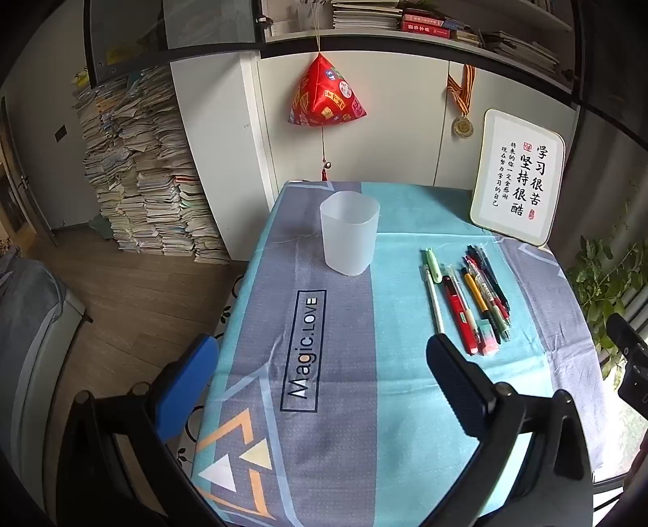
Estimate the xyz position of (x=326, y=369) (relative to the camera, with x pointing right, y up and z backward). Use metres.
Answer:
(0.001, -0.116, -0.261)

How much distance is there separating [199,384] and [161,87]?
954mm

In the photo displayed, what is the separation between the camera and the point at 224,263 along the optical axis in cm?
112.1

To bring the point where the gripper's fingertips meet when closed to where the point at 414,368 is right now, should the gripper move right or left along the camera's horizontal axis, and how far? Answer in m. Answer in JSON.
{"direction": "right", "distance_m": 0.102}

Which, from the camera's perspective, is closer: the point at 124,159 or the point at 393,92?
the point at 393,92

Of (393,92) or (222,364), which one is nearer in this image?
(222,364)

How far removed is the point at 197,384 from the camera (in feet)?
0.268

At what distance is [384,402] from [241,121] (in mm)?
720

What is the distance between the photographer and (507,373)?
8.92 inches

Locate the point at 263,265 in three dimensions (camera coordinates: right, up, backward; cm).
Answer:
(-9.5, -0.1, -37.4)

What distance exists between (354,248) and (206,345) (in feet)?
0.811

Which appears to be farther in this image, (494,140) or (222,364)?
(494,140)

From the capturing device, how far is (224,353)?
27.5cm

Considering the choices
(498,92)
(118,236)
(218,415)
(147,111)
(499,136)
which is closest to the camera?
(218,415)

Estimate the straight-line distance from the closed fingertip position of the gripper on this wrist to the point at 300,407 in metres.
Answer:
0.155

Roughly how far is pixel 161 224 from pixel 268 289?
41.49 inches

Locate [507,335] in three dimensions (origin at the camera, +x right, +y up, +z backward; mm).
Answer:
(246, -95, -261)

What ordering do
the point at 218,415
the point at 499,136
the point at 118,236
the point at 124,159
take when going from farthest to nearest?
the point at 118,236 > the point at 124,159 > the point at 499,136 > the point at 218,415

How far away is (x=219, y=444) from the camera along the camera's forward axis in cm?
19.7

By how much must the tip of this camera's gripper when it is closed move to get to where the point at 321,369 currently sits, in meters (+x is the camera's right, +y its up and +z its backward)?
(-0.004, -0.082, -0.130)

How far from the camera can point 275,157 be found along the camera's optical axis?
0.734 m

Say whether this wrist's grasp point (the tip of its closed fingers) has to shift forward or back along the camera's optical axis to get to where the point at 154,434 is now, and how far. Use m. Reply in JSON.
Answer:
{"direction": "back", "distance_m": 0.086}

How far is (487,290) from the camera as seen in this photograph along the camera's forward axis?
0.306 m

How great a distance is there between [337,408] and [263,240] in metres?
0.292

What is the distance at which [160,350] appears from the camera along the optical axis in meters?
0.813

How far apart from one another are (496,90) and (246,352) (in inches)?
33.96

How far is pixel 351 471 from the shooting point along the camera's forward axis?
18.0 cm
